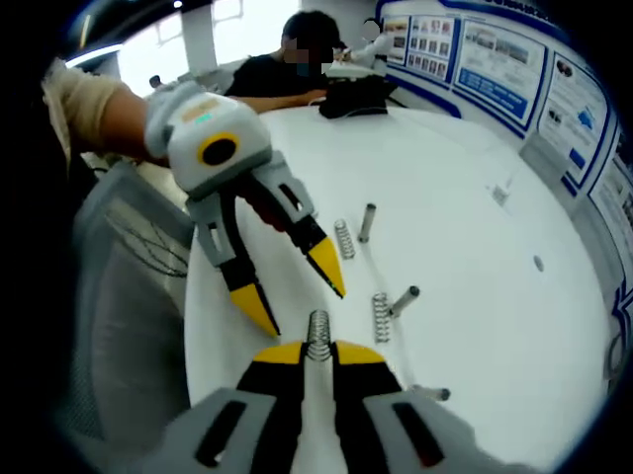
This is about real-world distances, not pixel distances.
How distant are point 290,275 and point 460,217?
0.950 ft

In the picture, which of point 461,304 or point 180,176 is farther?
point 461,304

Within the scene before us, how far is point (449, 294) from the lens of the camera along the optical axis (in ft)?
0.711

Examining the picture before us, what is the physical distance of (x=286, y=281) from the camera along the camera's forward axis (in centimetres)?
23.0

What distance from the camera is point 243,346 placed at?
0.185 meters

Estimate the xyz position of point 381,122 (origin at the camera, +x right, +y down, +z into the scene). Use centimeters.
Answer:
(17.7, -35.1, 51.1)

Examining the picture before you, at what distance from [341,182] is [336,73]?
1.916 meters

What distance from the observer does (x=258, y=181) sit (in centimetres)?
15.5

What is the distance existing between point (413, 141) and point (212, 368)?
1.960ft

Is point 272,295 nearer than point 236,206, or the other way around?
point 272,295

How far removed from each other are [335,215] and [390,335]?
173 mm

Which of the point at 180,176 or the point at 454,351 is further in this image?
the point at 454,351

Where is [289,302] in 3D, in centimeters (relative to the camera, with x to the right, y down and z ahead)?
(-3.3, 6.3, 21.5)

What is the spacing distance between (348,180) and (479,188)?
0.306 metres

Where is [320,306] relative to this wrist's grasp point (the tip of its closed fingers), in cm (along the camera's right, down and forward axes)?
(-0.3, 0.5, 8.8)

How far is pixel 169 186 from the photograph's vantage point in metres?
1.490

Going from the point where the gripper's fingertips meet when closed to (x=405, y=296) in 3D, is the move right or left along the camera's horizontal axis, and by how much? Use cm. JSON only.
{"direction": "right", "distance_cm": 7.1}

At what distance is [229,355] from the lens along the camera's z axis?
177mm

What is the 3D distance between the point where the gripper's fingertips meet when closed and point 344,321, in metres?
0.083

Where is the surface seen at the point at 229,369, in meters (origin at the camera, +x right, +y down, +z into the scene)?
(-0.091, 0.128, 0.169)

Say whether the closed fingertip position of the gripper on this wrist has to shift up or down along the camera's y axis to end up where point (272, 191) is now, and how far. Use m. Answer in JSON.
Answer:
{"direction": "up", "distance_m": 0.103}

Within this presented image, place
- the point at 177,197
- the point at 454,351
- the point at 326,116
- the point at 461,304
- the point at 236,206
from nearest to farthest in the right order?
1. the point at 454,351
2. the point at 461,304
3. the point at 236,206
4. the point at 326,116
5. the point at 177,197

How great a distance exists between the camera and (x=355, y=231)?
0.273m

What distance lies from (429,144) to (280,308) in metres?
0.524

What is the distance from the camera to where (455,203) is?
314 millimetres

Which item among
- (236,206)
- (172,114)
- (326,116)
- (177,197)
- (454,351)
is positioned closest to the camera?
(172,114)

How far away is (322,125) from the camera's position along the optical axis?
0.480m
